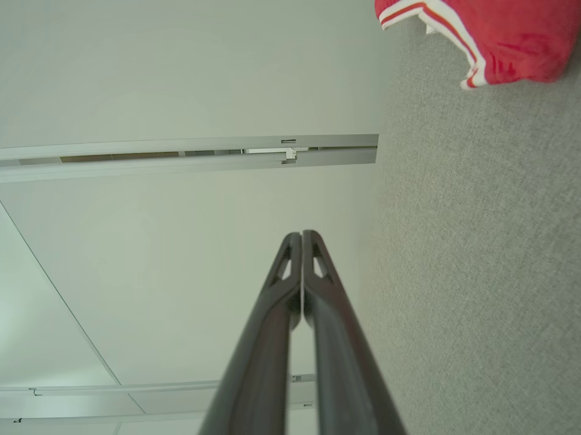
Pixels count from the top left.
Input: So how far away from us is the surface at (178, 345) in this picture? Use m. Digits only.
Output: 1.105
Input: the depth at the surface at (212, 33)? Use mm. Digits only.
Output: 587
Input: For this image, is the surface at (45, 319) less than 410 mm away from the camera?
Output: no
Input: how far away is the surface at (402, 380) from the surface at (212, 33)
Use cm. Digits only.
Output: 66.6
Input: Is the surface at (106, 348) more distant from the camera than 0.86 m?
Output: yes
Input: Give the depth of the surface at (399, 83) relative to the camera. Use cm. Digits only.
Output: 31.9
